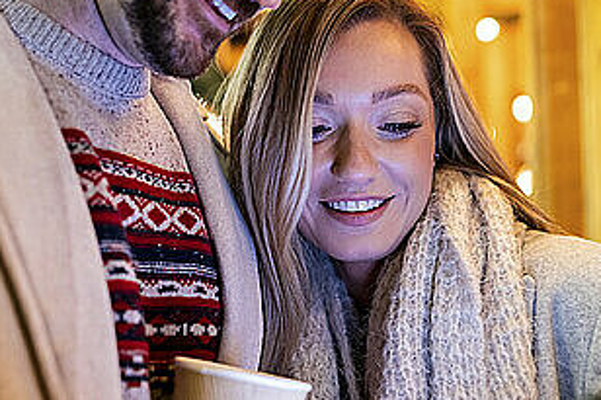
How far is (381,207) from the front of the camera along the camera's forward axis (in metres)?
1.38

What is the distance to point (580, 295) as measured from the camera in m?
1.22

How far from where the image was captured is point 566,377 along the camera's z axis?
123 cm

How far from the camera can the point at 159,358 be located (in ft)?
3.41

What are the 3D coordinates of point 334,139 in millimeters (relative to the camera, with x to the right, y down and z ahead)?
(48, -84, 1385)

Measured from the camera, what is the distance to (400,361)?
129cm

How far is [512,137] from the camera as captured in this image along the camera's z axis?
189 inches

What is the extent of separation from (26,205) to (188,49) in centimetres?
34

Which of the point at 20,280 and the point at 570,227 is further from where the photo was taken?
the point at 570,227

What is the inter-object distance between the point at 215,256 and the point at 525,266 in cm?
44

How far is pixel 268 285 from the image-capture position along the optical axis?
1.36 metres

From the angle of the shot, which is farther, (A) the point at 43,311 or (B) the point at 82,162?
(B) the point at 82,162

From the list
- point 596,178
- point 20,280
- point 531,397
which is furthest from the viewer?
point 596,178

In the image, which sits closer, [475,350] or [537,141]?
[475,350]

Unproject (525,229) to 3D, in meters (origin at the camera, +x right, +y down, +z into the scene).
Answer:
(0.33, 0.04, 1.46)

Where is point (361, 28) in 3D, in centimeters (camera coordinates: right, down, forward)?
(9, -25, 143)

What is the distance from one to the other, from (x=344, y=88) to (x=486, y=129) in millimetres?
316

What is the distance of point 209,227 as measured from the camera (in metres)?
1.17

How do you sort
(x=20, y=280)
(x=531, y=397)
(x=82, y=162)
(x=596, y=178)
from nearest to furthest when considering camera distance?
(x=20, y=280)
(x=82, y=162)
(x=531, y=397)
(x=596, y=178)

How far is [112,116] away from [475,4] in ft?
12.9

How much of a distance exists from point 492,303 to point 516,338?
6 cm

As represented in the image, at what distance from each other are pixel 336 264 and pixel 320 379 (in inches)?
8.2

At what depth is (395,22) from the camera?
1465mm
